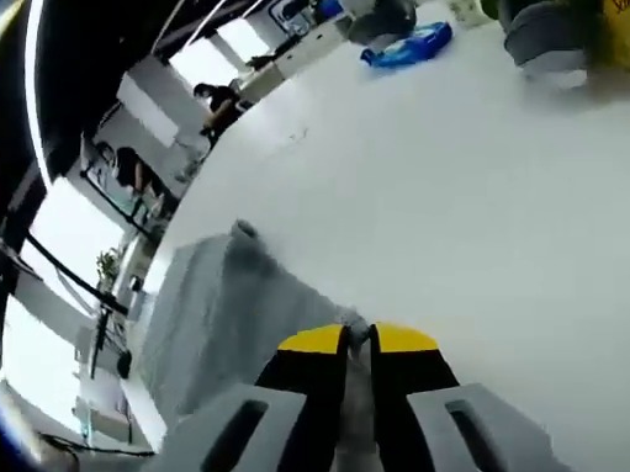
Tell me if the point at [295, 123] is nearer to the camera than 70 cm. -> Yes.
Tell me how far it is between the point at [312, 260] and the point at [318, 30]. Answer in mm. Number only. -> 2897
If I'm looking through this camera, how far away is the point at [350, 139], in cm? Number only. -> 30.5
